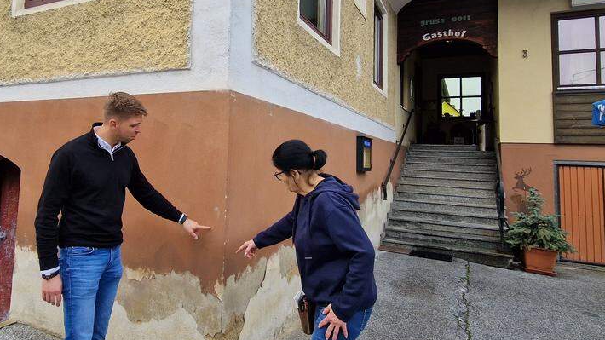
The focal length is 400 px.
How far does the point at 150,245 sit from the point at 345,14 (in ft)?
13.2

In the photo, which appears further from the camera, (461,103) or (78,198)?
(461,103)

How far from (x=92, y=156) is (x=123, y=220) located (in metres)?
1.11

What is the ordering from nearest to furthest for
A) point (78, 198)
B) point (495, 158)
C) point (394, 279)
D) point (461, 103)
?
point (78, 198) < point (394, 279) < point (495, 158) < point (461, 103)

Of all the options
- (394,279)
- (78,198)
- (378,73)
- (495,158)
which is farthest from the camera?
(495,158)

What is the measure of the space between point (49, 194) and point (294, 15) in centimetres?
284

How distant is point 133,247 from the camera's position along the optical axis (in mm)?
2886

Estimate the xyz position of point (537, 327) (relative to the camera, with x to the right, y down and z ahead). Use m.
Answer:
(2.34, 1.65, 4.46)

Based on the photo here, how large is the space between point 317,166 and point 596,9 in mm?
9366

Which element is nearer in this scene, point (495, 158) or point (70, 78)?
point (70, 78)

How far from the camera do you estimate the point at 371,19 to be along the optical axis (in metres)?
7.03

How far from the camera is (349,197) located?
196 cm

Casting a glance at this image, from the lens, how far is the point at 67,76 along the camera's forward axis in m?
3.24

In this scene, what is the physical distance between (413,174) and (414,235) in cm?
211

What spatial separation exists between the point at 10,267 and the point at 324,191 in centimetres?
453

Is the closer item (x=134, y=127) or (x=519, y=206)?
(x=134, y=127)

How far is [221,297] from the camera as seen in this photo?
8.68ft

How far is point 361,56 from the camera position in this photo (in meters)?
6.28

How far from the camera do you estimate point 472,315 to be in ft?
15.2

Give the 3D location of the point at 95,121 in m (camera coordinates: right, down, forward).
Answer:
(-1.74, -0.41, 3.12)

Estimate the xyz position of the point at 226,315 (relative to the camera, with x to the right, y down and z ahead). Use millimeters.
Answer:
(-549, 1032, 2675)

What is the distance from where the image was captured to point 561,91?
9.00 m

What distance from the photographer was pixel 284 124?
360 centimetres
